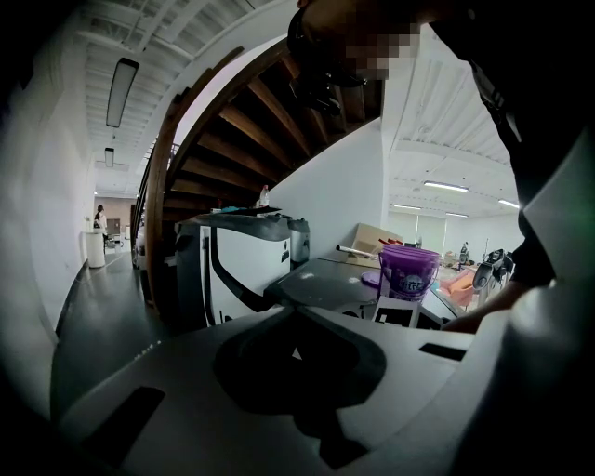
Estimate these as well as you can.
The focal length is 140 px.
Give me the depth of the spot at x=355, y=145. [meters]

about 1.454 m

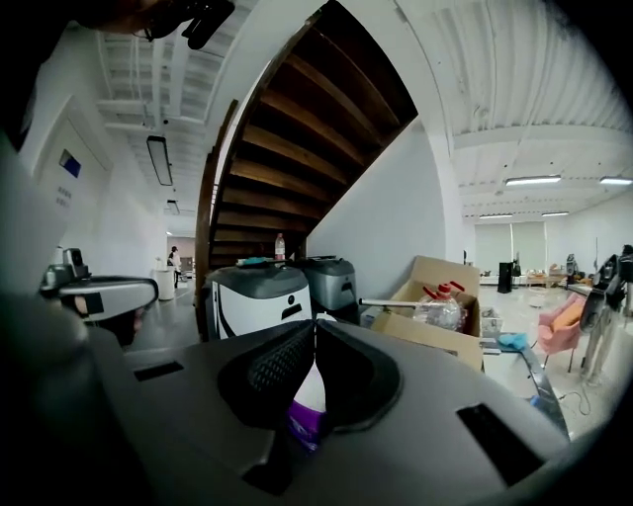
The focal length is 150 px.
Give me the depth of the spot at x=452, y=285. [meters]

about 0.607 m

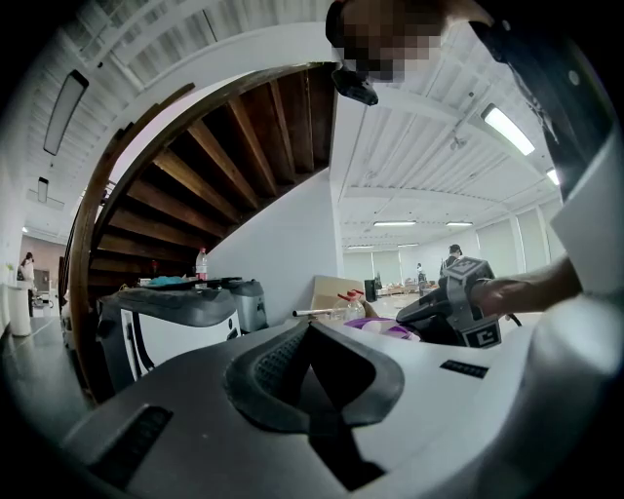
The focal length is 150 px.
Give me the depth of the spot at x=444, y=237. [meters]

about 4.199 m

